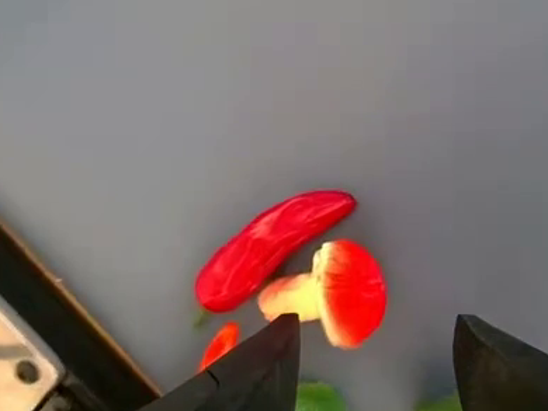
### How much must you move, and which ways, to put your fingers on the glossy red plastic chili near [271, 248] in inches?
left by 1.0, up by 0.4, forward by 1.3

